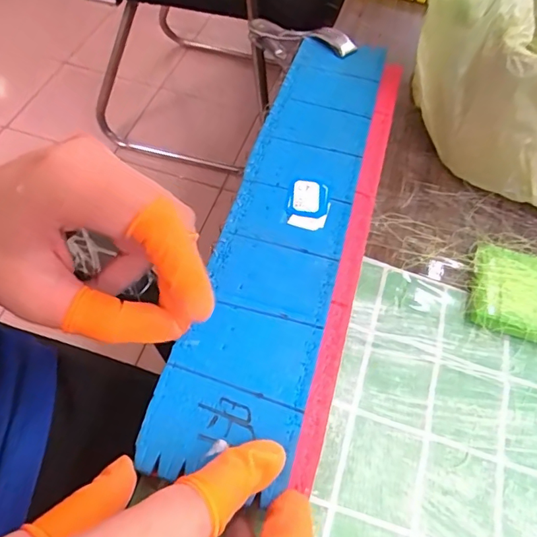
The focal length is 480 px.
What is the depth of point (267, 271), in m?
0.294
